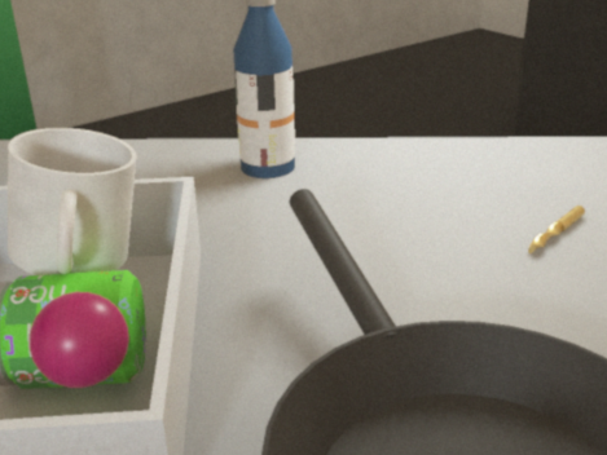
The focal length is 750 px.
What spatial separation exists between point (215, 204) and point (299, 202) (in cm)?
17.9

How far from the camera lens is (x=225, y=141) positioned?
3.009ft

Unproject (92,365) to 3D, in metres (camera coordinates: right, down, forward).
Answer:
(-0.119, 0.078, 0.424)

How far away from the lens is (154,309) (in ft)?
1.96

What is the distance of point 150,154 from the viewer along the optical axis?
34.88 inches

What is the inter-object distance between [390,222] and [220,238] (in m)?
0.16

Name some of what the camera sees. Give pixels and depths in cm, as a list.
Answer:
- bottle (264, 89): 77.2 cm
- ball (78, 339): 41.9 cm

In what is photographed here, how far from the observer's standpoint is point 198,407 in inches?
19.67

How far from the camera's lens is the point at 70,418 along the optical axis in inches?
15.16

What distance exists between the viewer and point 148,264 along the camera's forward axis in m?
0.66

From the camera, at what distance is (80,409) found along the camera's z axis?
49.6 centimetres

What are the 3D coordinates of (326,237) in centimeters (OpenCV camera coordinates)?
(1.8, 0.7, 57.2)

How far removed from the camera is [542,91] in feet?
8.97

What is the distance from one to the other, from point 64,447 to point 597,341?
381 mm
